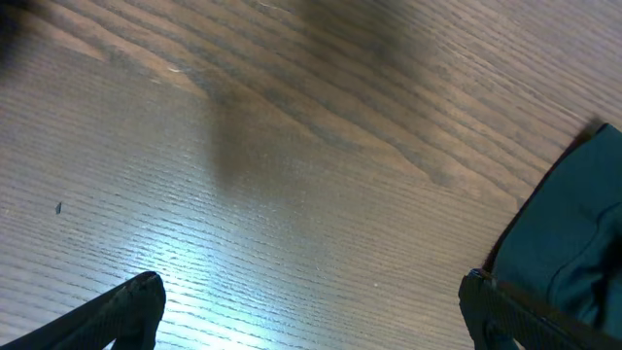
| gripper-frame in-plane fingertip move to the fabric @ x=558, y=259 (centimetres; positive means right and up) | [19.7, -9.7] |
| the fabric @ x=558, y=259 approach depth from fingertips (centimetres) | 12.5 |
